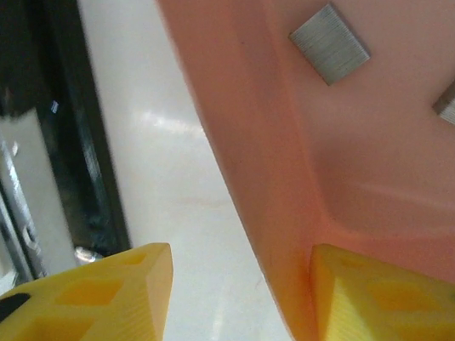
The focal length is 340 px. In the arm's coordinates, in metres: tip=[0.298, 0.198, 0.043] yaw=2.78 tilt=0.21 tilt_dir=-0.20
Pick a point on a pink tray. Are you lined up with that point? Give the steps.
Pink tray: at (247, 131)
Where the gripper would land: (257, 198)
Offset right in the image: about 0.001 m
Offset up in the image: about 0.039 m
Image right, in the arm's axes = (cos(yaw), sin(yaw)) = (cos(2.78), sin(2.78)) = (-0.935, 0.354)
Image up, in the arm's axes = (-sin(yaw), cos(yaw)) = (-0.354, -0.935)
Move = offset right * image right + offset up * image up = 0.001 * (-0.935, 0.354) + 0.039 * (-0.354, -0.935) = (-0.015, -0.036) m
Goal = tip + move = (0.298, 0.198) + (-0.015, -0.036) = (0.283, 0.162) m
Length of the move = sqrt((-0.015)^2 + (-0.036)^2) = 0.039 m
Lined up (within 0.02 m)? 0.039 >= 0.02, so no
